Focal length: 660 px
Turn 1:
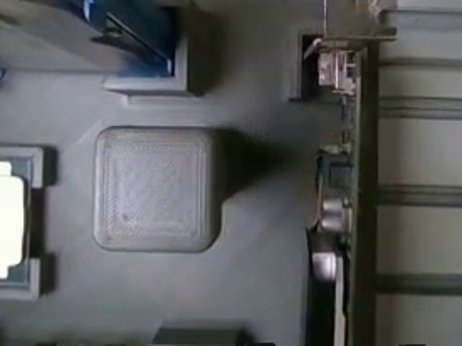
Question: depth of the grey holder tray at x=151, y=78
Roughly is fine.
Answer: about 10 inches

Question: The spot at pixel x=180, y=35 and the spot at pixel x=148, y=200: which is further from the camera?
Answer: the spot at pixel x=180, y=35

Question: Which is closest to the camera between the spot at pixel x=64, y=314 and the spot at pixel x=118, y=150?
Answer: the spot at pixel x=118, y=150

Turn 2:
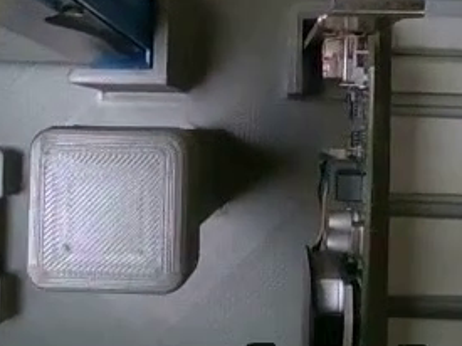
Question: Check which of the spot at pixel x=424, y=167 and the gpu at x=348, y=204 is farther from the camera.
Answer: the spot at pixel x=424, y=167

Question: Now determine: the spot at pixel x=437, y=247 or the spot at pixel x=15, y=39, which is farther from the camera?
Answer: the spot at pixel x=437, y=247

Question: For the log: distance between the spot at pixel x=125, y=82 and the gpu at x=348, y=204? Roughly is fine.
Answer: about 3 inches

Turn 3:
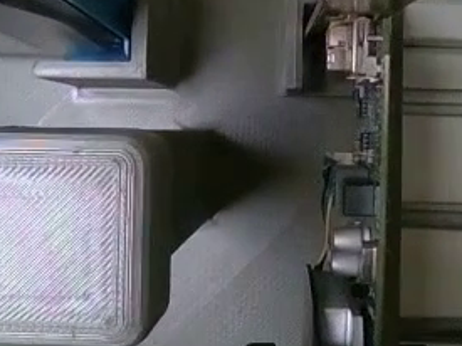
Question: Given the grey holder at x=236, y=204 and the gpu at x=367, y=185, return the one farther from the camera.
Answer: the grey holder

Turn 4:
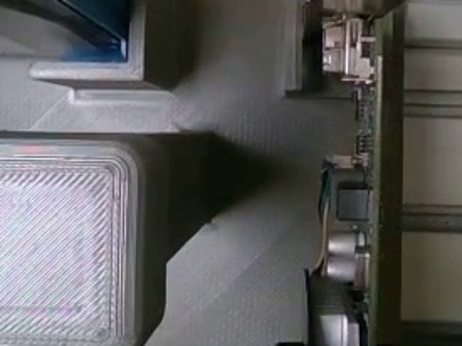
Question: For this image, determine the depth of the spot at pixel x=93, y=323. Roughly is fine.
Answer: about 3 inches

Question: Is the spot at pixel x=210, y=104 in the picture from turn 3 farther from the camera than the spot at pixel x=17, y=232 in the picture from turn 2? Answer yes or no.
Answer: no

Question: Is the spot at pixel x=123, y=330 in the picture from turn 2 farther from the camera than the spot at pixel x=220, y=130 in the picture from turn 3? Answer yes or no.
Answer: yes

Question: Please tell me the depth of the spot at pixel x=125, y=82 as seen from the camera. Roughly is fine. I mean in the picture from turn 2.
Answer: about 9 inches

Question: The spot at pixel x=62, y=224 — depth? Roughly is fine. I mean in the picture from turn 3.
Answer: about 3 inches

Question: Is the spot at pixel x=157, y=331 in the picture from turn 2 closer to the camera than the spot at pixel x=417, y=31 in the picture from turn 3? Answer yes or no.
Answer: no

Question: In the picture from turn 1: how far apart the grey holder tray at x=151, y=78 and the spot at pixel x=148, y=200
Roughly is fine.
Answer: about 4 inches

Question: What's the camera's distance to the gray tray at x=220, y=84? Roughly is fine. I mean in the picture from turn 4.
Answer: about 9 inches

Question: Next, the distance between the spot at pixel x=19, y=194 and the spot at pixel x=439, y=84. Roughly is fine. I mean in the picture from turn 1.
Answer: about 7 inches

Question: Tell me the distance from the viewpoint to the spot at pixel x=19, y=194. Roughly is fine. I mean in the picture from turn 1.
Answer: about 11 inches

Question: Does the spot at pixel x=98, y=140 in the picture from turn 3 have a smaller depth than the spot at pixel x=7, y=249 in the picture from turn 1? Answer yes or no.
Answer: yes

